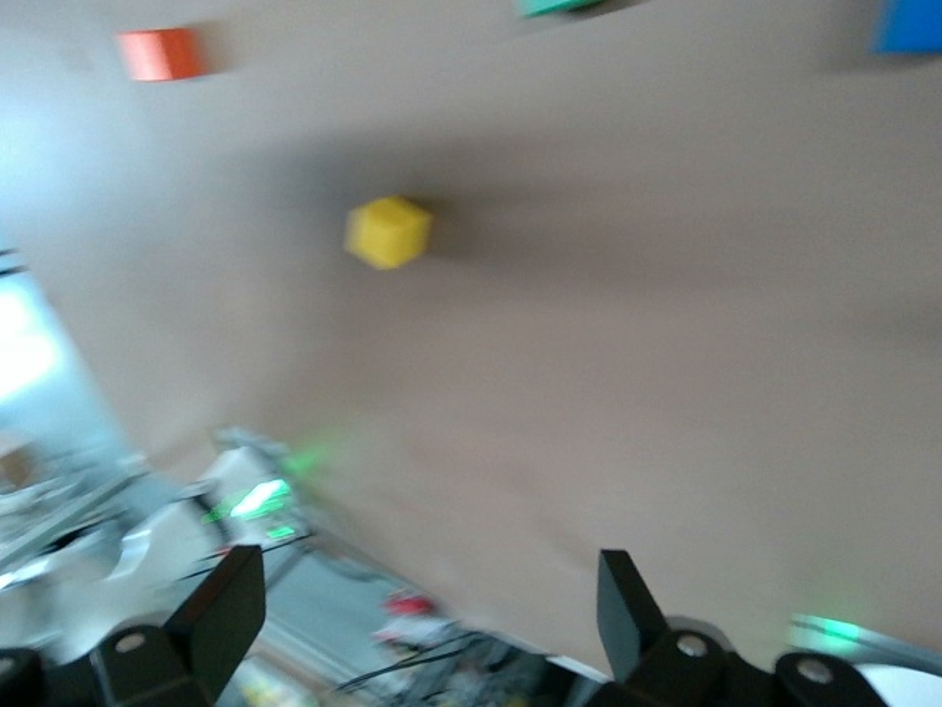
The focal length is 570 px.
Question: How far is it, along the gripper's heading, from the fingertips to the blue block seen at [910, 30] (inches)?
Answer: 5.9 in or so.

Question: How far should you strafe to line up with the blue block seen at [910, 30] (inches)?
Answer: I'd say 9.3 in right.

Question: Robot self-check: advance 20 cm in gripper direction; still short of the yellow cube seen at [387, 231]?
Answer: Yes

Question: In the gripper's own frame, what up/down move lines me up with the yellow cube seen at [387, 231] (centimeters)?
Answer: Go 13.3 cm up.

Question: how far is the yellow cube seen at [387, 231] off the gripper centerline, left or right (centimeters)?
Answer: 6.8 cm left, approximately.

